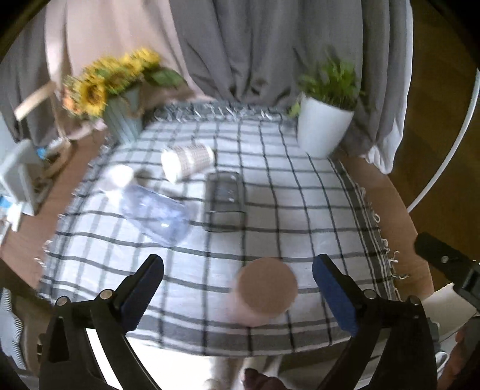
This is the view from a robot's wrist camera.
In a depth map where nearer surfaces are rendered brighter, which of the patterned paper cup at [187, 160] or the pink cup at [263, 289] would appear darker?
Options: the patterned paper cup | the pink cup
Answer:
the patterned paper cup
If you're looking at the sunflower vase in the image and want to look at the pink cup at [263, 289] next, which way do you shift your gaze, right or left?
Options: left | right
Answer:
right
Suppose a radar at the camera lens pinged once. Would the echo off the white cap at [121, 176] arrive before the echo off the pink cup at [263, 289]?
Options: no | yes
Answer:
no
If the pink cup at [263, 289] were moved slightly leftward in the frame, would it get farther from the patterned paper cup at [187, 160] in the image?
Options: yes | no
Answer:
no
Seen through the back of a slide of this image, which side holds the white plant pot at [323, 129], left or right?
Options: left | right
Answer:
left
